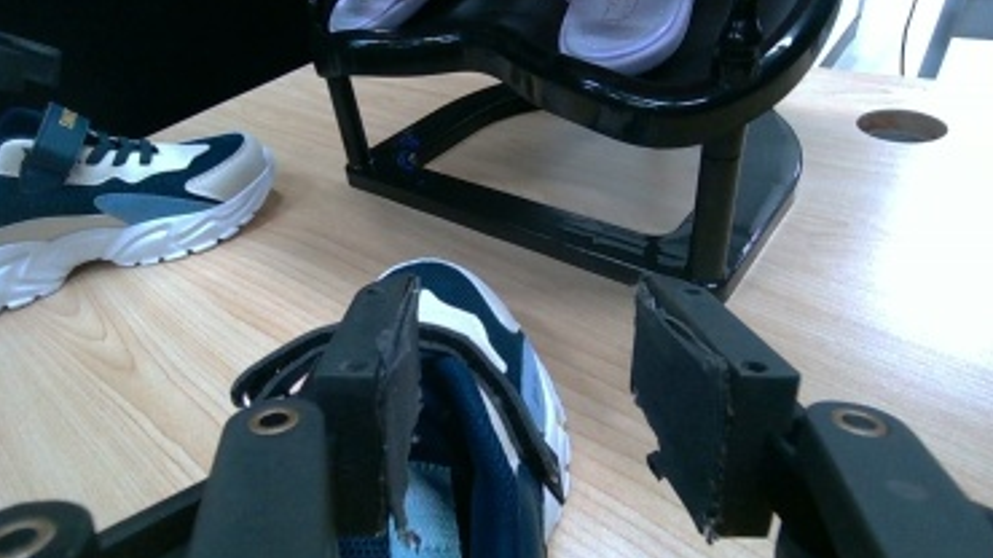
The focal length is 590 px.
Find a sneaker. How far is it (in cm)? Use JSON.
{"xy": [49, 199], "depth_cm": 33.0}
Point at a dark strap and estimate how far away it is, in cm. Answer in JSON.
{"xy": [52, 156], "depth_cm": 32.0}
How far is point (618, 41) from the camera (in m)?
0.23
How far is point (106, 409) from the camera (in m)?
0.28
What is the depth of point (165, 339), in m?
0.31
